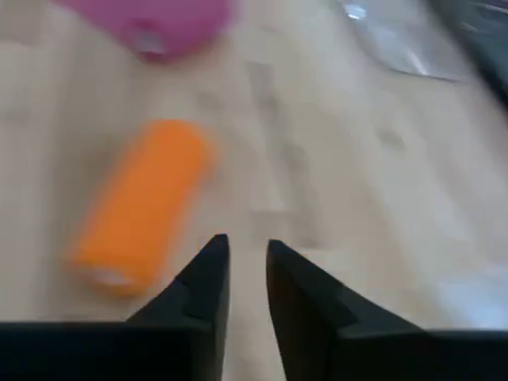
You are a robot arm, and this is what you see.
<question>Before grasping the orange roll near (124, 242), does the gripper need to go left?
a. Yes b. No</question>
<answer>a</answer>
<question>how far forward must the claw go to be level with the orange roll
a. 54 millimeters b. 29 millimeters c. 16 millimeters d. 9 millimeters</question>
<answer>a</answer>
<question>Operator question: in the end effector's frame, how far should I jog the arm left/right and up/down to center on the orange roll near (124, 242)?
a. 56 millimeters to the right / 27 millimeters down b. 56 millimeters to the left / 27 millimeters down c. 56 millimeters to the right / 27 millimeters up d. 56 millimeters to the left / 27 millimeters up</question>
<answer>b</answer>
